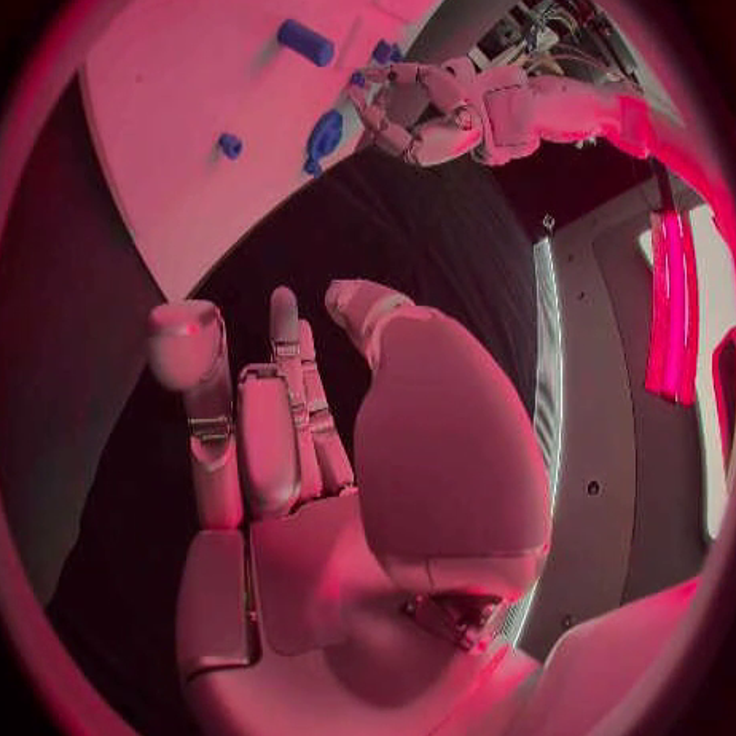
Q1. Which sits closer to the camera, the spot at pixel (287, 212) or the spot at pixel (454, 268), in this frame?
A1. the spot at pixel (287, 212)

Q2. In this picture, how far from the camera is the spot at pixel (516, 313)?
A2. about 152.2 cm

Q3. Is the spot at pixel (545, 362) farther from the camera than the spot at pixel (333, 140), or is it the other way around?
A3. the spot at pixel (545, 362)

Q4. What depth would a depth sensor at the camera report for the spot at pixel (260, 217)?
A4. about 22.9 cm

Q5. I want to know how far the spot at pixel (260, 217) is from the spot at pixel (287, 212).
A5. about 5.3 cm

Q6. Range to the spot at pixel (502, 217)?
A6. about 163.0 cm

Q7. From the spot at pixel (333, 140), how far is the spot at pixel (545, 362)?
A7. about 245.8 cm

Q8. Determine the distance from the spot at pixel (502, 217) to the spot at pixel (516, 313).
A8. about 80.0 cm

